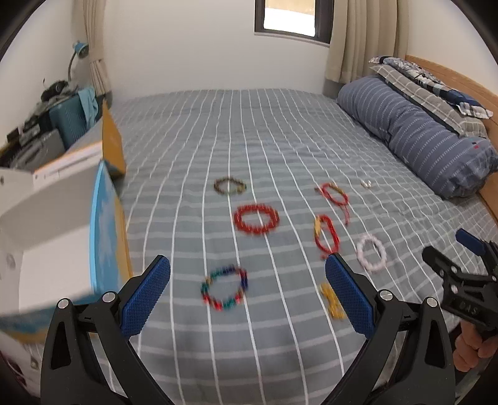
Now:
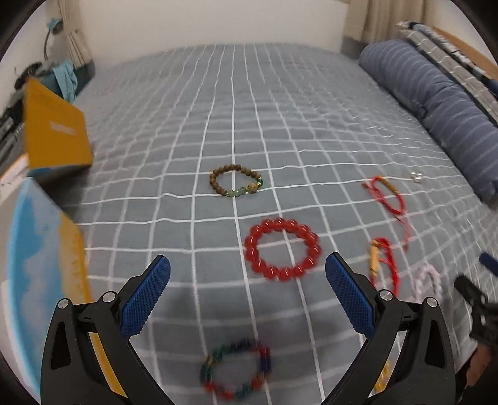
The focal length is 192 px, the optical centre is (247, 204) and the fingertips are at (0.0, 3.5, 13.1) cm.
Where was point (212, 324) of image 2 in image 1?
[211, 257]
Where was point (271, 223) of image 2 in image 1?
[250, 206]
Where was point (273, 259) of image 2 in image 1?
[250, 223]
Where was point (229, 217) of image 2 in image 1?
[225, 203]
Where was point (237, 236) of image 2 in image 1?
[229, 212]
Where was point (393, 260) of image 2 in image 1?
[334, 229]
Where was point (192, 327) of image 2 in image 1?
[199, 258]
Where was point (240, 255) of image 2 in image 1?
[231, 221]
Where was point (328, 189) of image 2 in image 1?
[289, 191]
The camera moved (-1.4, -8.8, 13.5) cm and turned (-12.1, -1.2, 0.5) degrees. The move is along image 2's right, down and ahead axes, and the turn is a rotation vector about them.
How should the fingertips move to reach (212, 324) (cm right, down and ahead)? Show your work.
In image 1: (211, 257)
Lens distortion: too large to triangulate
Estimated depth ≈ 14.3 cm
Right of the camera ≈ -3.1 cm
Down from the camera ≈ 10.6 cm
From the fingertips = (right, down, depth) - fingertips = (-3.1, 10.6, 14.3) - (0.0, 3.5, 13.1) = (-3.1, 7.1, 1.2) cm
If I closed now, would that point be between the fingertips? no
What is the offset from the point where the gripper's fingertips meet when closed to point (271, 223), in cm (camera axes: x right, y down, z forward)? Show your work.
In image 1: (250, 206)
Lens distortion: small
With the camera's turn undone = (250, 206) rotated by (12.1, 1.2, -0.5) degrees = (254, 165)
Disparity in y = 165 - 223 = -58 px
Pixels from centre = 165 - 204 = -39 px
Depth = (focal length * move down - pixels from centre * move ahead) / disparity = (192 * (-8.8) - (-39) * 13.5) / (-58) = (-1689.6 - (-526.5)) / (-58) = -1163.1 / (-58) = 20.1 cm
Right of the camera = (x - centre x) * depth / focal length = (271 - 247) * 20.1 / 192 = 2.5 cm
Down from the camera = (y - centre y) * depth / focal length = (223 - 204) * 20.1 / 192 = 2.0 cm
From the fingertips = (right, down, depth) - fingertips = (2.5, 2.0, 20.1) - (0.0, 3.5, 13.1) = (2.5, -1.5, 7.0) cm
If I closed now, would that point be between the fingertips? no
